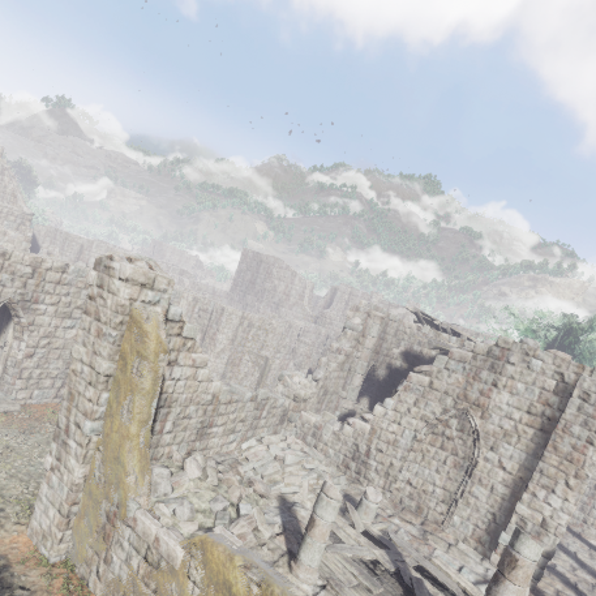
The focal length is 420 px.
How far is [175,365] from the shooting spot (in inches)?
439

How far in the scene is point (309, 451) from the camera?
15128 millimetres

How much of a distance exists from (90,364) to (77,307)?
10.1m

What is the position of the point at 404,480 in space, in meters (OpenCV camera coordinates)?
(3.89, 6.75, 14.94)

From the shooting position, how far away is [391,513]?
14049 mm

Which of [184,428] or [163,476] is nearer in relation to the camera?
[163,476]

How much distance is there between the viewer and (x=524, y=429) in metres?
13.6

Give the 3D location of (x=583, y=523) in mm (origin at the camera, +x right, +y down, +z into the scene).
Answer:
(13741, 11001, 20002)

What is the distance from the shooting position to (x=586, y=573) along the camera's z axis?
597 inches

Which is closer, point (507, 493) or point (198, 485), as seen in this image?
point (198, 485)

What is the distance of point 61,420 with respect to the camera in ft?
31.4

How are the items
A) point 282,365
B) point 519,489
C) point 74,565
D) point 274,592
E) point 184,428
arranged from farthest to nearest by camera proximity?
point 282,365
point 519,489
point 184,428
point 74,565
point 274,592

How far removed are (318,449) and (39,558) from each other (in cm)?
1047

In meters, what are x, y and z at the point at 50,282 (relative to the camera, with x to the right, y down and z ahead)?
(-10.23, -0.56, 16.76)

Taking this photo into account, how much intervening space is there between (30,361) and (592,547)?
25555 millimetres

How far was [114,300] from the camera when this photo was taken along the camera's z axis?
915cm

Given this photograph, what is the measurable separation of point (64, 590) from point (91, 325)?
19.2ft

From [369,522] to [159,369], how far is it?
8.18 metres

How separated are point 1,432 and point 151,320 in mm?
9874

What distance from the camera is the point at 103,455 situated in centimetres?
905

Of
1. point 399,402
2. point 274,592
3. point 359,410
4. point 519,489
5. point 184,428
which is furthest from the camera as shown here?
point 359,410

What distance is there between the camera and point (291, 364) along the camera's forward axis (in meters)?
33.5

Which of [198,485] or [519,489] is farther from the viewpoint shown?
[519,489]
